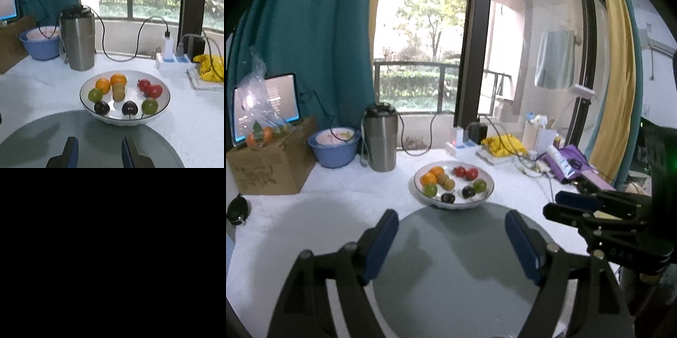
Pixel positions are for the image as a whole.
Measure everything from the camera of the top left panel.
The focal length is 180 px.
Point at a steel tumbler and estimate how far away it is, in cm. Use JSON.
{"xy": [77, 39], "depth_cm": 44.0}
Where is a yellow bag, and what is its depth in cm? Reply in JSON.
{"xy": [219, 68], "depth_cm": 35.1}
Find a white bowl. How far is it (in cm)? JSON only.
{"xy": [162, 105], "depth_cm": 32.3}
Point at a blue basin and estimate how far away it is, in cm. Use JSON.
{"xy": [41, 48], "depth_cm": 51.0}
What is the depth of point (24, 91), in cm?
42.1
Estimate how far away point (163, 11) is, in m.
1.766
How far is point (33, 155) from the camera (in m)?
0.267
